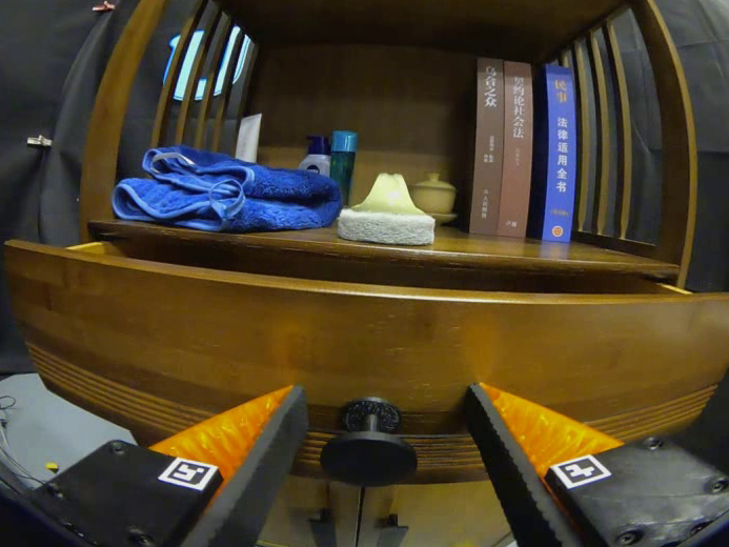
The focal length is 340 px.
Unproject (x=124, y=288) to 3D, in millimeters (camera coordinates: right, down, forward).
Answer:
(-117, 11, 138)

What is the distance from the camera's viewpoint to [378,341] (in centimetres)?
13.7

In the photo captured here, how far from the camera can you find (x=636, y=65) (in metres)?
0.573

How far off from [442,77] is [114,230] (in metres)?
0.551

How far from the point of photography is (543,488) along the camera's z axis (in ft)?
0.207

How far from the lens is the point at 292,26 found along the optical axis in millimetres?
416

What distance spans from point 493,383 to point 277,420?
93 millimetres

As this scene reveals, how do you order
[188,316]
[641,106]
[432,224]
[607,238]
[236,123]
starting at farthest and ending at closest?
[641,106] > [236,123] > [607,238] > [432,224] > [188,316]

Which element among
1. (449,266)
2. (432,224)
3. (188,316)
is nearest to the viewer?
(188,316)

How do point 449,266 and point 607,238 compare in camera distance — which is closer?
point 449,266

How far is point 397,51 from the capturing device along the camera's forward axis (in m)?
0.482

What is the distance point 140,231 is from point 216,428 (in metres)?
0.203

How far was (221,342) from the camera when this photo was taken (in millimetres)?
140

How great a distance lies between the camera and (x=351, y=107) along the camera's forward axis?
1.685 feet

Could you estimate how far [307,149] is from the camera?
1.756ft

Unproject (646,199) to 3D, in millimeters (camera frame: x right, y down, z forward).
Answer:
(719, -206, 646)

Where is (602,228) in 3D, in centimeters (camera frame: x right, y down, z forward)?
(28.4, -5.7, 34.0)

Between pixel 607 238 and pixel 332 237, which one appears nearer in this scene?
pixel 332 237

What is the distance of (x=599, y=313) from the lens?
13.1 centimetres

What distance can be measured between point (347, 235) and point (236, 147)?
0.362 m

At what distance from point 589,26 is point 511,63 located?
160 millimetres

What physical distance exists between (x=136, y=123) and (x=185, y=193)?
904 mm

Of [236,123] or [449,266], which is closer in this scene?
[449,266]
